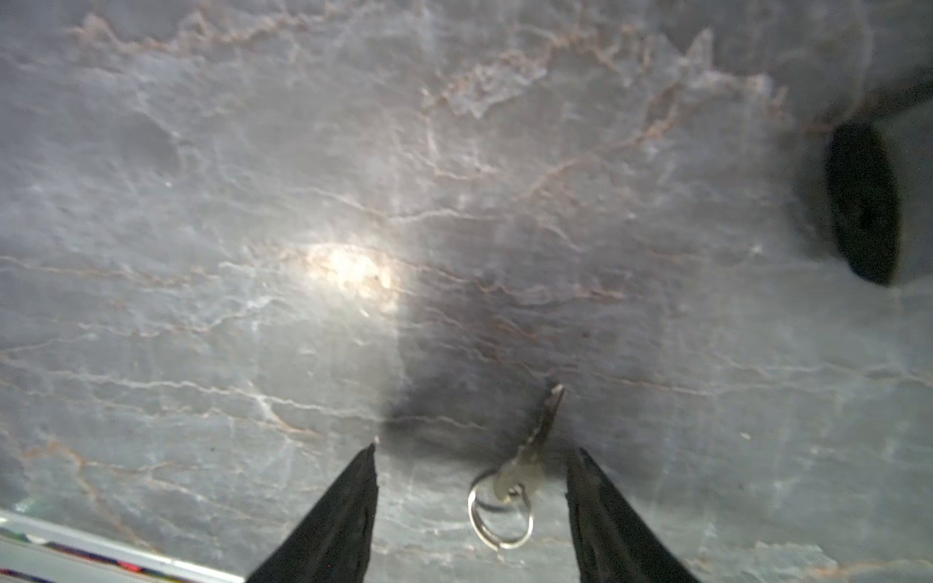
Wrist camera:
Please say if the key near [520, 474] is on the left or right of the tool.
Right
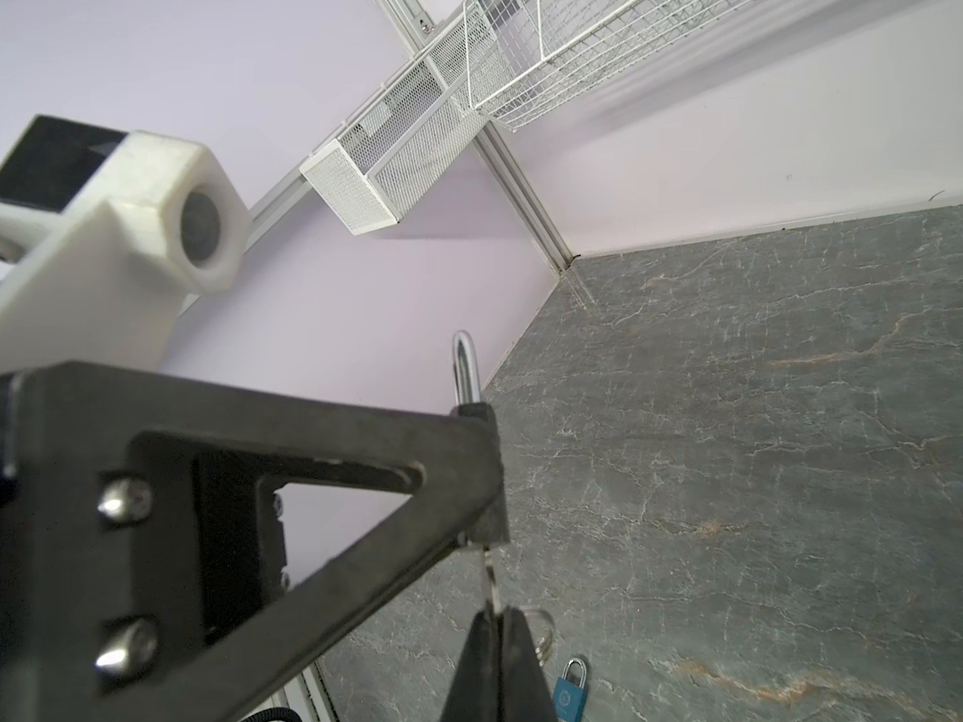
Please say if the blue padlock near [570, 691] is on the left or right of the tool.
Right
